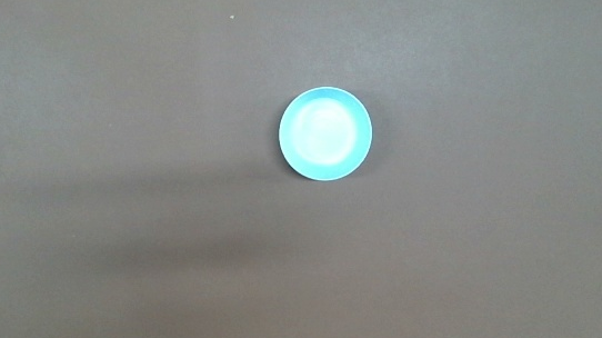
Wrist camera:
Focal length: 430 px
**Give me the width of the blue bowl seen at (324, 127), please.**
~12.2cm.

